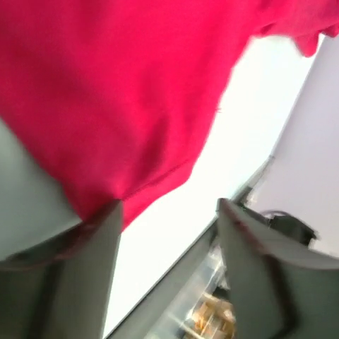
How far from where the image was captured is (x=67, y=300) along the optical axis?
0.079 metres

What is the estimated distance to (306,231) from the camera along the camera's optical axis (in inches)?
19.85

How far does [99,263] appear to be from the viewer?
0.114m

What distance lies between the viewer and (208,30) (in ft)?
0.410

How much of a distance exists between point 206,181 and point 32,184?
0.227 m

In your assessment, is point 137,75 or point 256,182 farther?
point 256,182

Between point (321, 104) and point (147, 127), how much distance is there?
0.710 metres

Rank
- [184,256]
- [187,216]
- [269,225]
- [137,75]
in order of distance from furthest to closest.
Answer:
[269,225], [184,256], [187,216], [137,75]

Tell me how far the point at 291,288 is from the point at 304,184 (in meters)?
0.800

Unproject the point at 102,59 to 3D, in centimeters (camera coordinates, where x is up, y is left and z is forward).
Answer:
(3.6, 2.2, 9.1)

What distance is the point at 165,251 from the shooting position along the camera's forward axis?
0.295m

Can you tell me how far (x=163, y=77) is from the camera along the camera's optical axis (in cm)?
11.9

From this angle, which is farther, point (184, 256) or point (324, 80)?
point (324, 80)

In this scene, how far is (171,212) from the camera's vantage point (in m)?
0.253

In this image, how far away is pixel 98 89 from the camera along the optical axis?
96mm

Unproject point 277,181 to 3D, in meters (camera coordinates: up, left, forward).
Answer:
(-0.035, -0.322, 0.819)

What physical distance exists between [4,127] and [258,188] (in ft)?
2.390

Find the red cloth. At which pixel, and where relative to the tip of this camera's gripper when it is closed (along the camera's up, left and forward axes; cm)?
(107, 92), offset (4.7, 2.2, -5.0)
